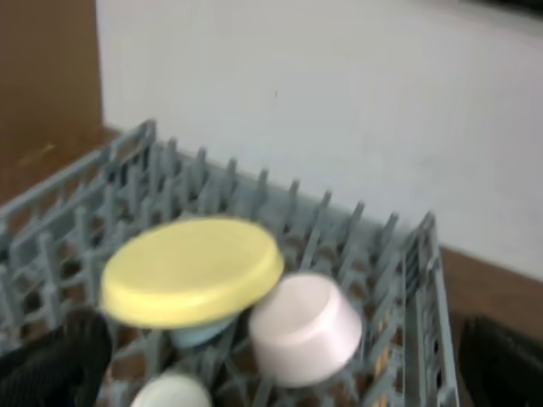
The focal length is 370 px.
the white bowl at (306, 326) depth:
0.337 metres
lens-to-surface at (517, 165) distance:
0.563 metres
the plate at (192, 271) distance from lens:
0.337 metres
